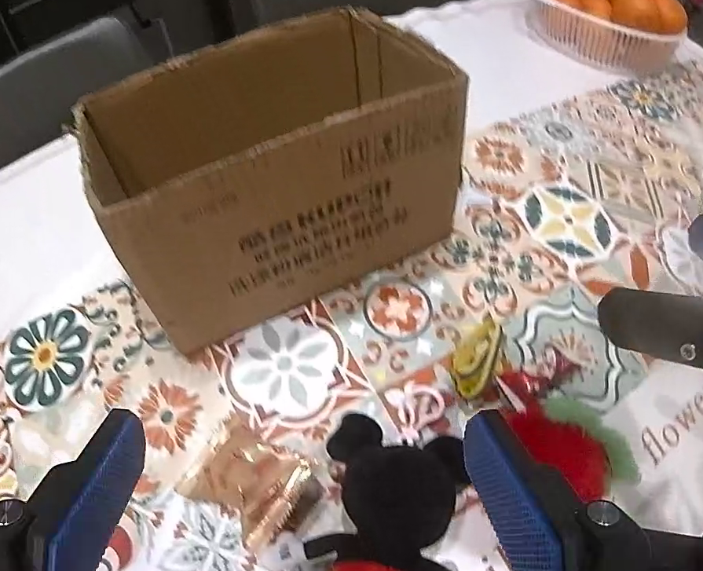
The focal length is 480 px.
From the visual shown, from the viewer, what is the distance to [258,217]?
0.272 meters

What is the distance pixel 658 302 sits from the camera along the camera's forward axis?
117mm

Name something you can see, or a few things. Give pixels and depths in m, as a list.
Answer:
- mouse doll (388,527): 0.225 m

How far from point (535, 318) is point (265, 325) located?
205mm

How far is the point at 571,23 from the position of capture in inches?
21.30

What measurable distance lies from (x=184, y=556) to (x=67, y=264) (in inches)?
11.71

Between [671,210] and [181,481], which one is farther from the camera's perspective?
[671,210]

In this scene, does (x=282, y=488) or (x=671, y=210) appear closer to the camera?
(x=282, y=488)

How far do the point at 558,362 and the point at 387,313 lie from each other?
0.430 feet

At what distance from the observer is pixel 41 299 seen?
385mm

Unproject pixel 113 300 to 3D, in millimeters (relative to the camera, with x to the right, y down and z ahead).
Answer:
(-204, 13, 380)

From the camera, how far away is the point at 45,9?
2288mm

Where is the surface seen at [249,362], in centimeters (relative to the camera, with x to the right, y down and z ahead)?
(-7.3, 5.6, 34.1)

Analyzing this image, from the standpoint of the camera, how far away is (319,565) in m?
0.258

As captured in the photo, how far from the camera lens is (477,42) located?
0.609m

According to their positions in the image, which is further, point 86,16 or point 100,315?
point 86,16

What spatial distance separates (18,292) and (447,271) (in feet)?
1.316

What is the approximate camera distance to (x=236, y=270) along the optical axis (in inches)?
11.70
